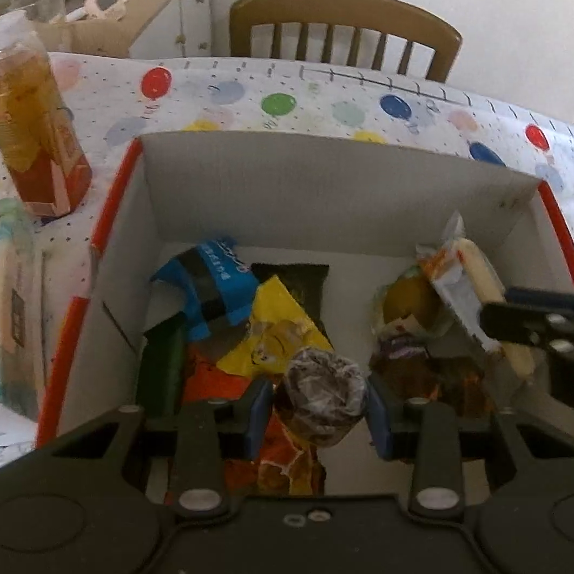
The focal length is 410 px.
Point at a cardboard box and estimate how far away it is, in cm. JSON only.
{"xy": [329, 176], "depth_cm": 25.1}
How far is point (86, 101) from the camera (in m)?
0.365
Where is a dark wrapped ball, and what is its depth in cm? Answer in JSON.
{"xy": [324, 395], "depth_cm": 13.5}
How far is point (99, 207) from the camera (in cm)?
30.8
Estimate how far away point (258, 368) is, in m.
0.201
